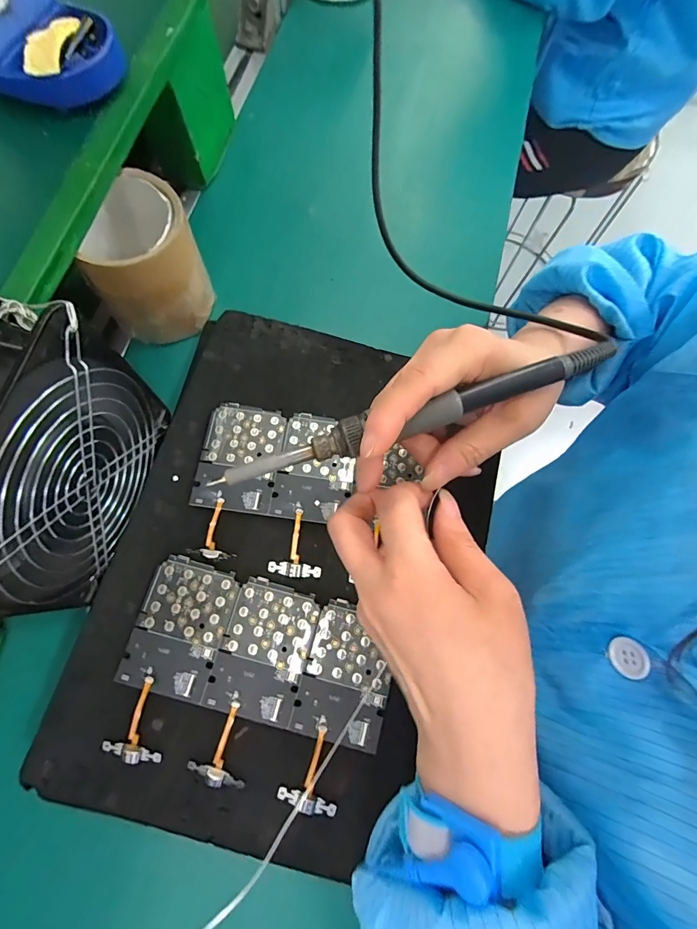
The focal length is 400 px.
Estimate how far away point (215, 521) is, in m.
0.27
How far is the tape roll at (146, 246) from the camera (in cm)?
31.0
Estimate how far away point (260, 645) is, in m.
0.26
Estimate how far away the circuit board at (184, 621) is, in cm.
25.8
